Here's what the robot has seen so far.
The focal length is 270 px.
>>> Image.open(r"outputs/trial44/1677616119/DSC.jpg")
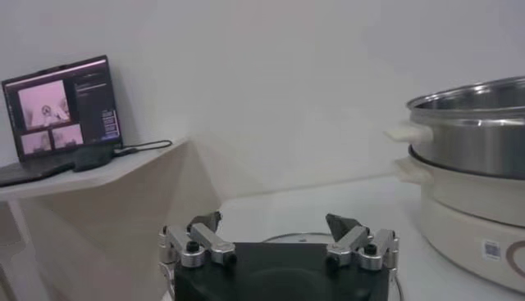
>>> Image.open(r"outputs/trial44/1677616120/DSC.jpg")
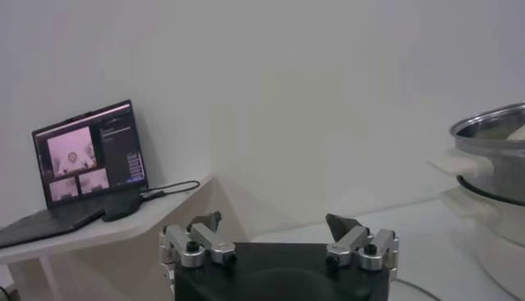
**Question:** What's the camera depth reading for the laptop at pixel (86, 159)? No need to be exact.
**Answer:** 775 mm.

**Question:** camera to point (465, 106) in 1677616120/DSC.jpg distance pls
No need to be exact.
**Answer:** 653 mm.

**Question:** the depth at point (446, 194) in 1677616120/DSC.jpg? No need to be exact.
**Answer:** 402 mm.

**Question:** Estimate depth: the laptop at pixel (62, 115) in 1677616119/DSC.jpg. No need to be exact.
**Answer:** 764 mm.

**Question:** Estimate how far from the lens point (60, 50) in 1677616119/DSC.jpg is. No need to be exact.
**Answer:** 772 mm.

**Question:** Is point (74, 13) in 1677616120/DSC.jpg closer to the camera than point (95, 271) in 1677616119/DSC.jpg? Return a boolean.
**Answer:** True

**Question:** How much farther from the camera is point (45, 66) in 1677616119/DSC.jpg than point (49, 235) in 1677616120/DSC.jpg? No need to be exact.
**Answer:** 289 mm.

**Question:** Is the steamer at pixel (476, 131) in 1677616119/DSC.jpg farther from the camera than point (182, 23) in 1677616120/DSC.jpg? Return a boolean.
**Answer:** False

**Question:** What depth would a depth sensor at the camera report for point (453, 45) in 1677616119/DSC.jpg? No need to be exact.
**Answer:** 649 mm.

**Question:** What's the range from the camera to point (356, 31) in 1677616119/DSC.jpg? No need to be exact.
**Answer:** 675 mm.

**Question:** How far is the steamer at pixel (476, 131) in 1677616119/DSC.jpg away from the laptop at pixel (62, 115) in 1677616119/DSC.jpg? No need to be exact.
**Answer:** 935 mm.

